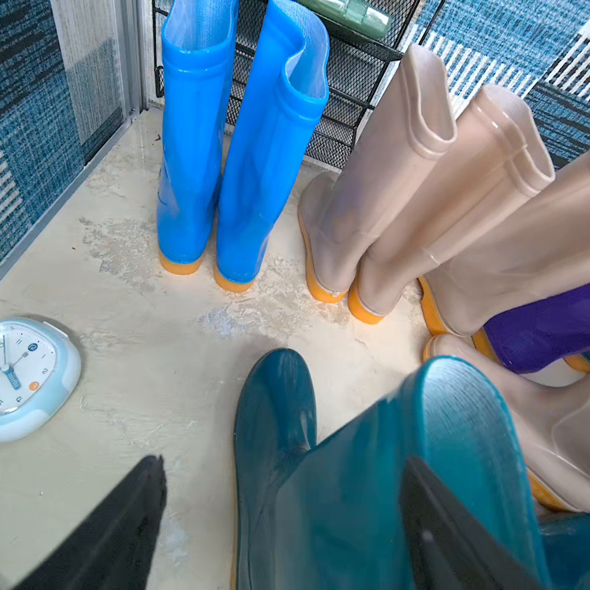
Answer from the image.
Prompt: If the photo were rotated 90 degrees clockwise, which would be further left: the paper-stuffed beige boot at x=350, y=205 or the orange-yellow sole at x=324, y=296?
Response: the orange-yellow sole

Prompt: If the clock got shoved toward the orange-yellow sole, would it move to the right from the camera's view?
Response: yes

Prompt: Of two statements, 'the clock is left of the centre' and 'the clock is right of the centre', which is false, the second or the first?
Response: the second

